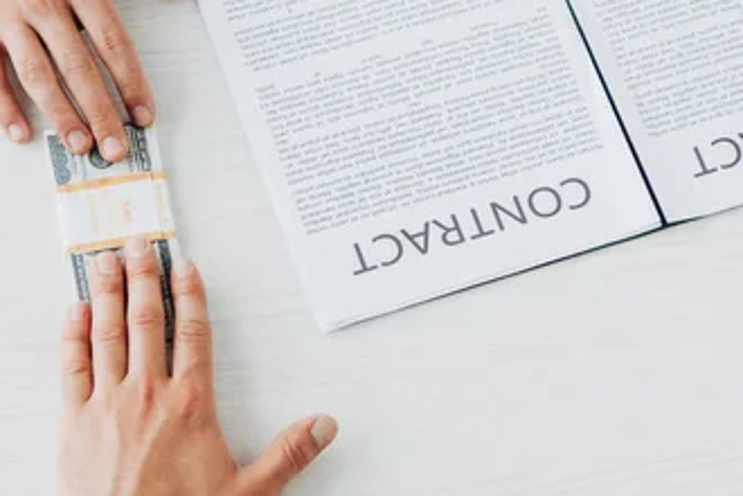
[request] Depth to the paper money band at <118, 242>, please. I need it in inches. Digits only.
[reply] 45.5
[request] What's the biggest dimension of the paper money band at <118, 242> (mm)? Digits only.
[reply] 68
